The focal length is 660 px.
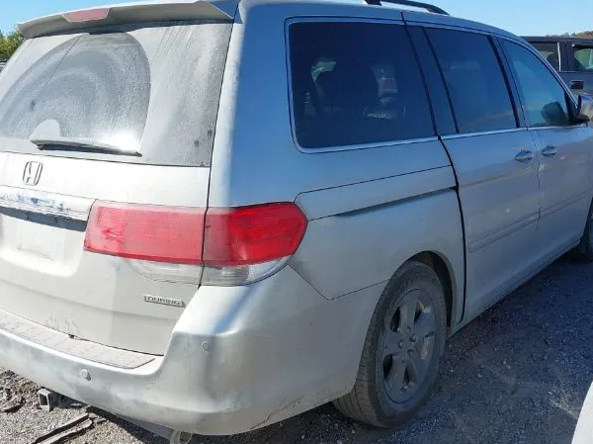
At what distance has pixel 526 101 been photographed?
14.2 feet

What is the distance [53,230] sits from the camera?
8.30ft

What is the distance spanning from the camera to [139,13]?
2571mm

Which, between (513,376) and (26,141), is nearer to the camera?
(26,141)

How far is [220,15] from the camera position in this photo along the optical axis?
2439 millimetres

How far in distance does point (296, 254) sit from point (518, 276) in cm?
225

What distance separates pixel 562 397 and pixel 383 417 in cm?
107

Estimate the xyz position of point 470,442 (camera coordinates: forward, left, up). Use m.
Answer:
(2.98, -0.79, -1.00)

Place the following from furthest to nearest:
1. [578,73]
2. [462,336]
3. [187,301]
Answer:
[578,73], [462,336], [187,301]

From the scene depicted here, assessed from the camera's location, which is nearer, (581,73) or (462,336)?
(462,336)

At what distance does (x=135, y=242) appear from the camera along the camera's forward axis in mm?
2275

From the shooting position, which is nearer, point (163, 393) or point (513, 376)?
point (163, 393)

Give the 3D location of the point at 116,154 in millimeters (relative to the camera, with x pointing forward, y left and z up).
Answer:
(2397, 651, 242)

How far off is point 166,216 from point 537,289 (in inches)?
141

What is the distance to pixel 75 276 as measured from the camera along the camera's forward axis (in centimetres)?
246

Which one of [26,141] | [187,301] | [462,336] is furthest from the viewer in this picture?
[462,336]

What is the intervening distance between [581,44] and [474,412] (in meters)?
10.2

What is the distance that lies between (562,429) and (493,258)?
990 millimetres

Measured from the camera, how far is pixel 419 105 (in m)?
3.23

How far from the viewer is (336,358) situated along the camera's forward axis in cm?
255

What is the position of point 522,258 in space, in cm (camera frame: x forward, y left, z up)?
(413, -140, -23)

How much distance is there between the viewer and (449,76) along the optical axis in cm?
354

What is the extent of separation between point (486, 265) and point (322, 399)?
4.88 ft
